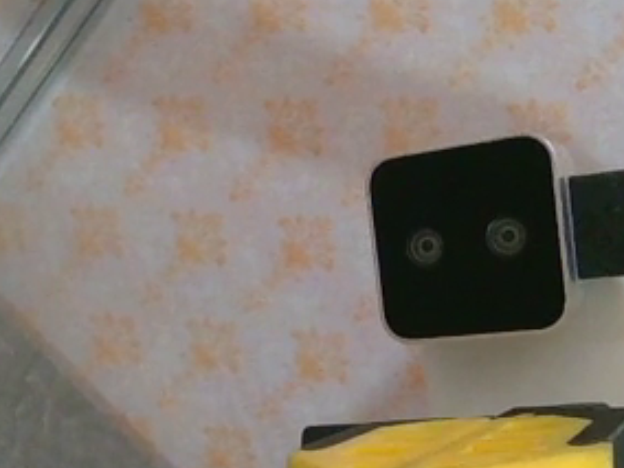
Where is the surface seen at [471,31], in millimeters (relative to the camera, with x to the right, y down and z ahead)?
(117, -147, 647)

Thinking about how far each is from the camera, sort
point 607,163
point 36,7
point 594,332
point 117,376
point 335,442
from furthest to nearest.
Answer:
point 117,376 → point 36,7 → point 607,163 → point 594,332 → point 335,442

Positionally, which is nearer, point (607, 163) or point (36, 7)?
point (607, 163)

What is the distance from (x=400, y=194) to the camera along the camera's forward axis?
0.630 feet

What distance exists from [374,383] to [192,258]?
18.6cm

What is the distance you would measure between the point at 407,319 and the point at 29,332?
664 mm

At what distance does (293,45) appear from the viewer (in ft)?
2.248

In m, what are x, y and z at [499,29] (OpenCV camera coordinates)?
(0.137, -0.148, 0.642)

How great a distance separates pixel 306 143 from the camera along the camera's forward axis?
2.272 feet

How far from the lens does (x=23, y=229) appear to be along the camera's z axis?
0.775 m

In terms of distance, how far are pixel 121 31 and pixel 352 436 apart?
24.82 inches

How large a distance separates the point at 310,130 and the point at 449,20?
0.133 metres

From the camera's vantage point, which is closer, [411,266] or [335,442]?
[335,442]

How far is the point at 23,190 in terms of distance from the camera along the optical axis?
76.9 cm

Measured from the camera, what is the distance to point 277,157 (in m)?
0.701

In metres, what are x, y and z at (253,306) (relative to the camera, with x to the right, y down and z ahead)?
(-0.048, 0.061, 0.724)

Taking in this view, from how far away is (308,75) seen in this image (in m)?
0.685

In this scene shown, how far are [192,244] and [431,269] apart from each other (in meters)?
0.557

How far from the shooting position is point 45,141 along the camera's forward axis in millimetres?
756

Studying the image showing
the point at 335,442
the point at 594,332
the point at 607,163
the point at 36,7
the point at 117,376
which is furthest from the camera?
the point at 117,376

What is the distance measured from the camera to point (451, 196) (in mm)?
188

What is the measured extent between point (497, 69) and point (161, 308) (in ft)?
1.116

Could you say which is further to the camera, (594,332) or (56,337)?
(56,337)
